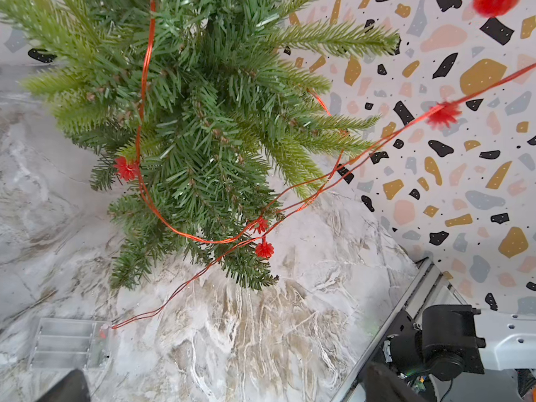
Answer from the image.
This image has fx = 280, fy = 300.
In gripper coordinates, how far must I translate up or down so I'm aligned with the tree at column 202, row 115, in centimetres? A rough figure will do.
6 up
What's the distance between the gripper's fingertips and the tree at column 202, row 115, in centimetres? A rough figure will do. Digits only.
15
